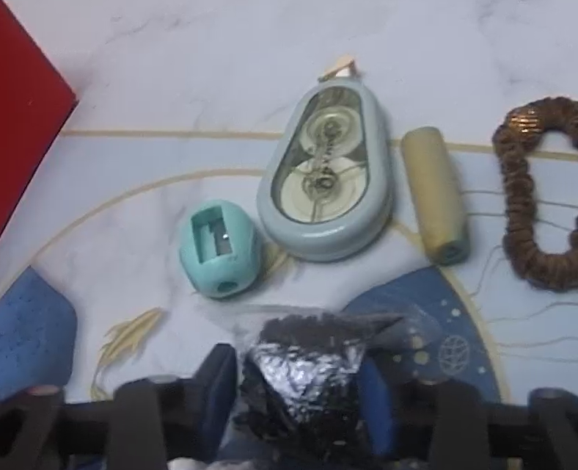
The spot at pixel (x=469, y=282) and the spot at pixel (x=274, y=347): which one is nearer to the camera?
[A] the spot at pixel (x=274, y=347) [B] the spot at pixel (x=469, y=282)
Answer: [A]
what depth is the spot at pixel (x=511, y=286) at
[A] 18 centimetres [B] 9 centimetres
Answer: [A]
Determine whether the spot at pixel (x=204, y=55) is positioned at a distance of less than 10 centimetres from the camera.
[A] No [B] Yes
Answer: [A]
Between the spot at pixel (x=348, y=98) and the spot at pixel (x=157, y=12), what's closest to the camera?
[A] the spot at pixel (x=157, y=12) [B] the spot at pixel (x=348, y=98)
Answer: [B]
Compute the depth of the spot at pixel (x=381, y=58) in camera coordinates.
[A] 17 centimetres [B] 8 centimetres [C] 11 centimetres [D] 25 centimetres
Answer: [D]
